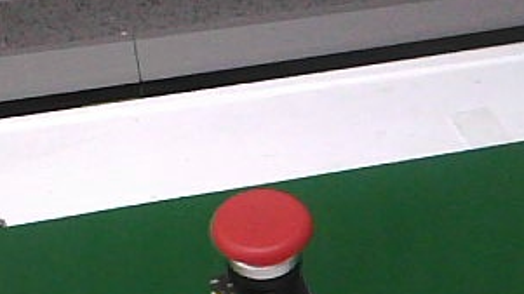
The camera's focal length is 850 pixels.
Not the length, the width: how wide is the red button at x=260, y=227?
About 3.9 cm.
